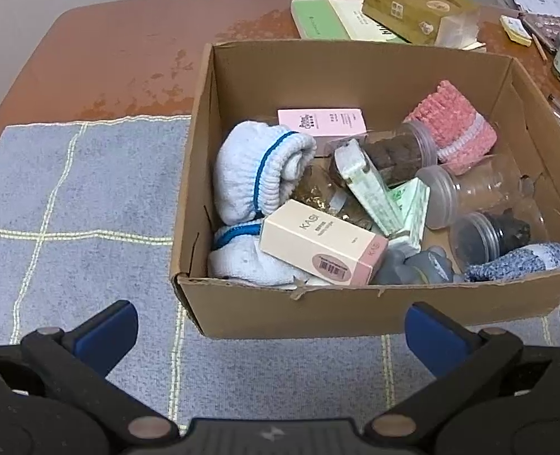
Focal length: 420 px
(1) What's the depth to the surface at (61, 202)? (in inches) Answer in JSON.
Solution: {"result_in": 14}
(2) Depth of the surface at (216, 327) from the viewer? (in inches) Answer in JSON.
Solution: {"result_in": 11}
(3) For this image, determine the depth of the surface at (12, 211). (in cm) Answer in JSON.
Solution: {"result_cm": 35}
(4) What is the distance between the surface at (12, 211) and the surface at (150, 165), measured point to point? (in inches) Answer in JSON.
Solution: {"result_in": 6}
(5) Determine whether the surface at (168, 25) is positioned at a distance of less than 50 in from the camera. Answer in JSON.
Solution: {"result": true}
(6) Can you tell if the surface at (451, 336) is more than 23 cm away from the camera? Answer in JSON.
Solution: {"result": false}
